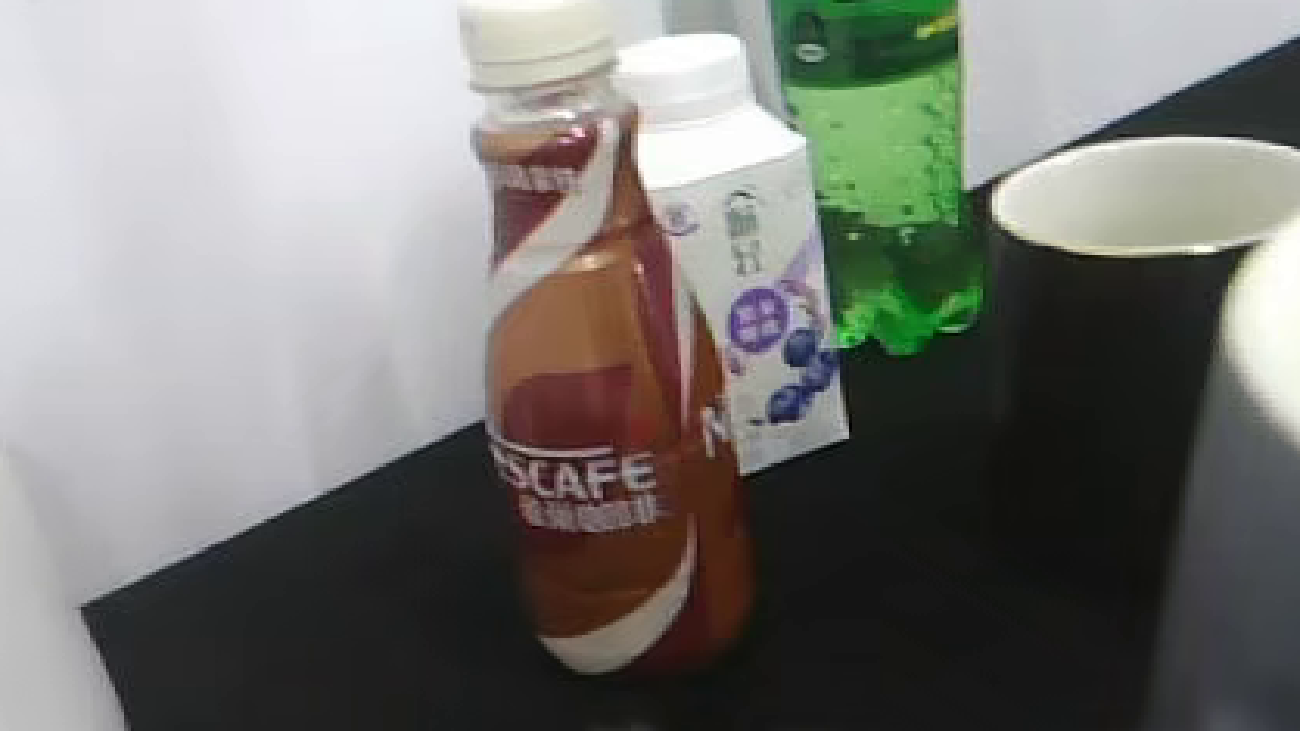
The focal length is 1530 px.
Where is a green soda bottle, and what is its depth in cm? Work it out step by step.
Pixel: (866, 38)
Edge pixels: (778, 54), (955, 38)
Size in pixels = √((955 - 778)² + (54 - 38)²) = 178 px
Physical size ≈ 5.4 cm
Distance from the camera = focal length · physical size / size in pixels = 1530 · 5.4 / 178 = 46.4 cm
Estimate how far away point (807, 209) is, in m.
0.428
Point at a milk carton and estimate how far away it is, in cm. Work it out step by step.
Pixel: (729, 256)
Edge pixels: (689, 35), (807, 451)
Size in pixels = √((807 - 689)² + (451 - 35)²) = 432 px
Physical size ≈ 12.3 cm
Distance from the camera = focal length · physical size / size in pixels = 1530 · 12.3 / 432 = 43.6 cm
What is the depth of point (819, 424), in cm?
44.9
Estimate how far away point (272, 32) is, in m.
0.433
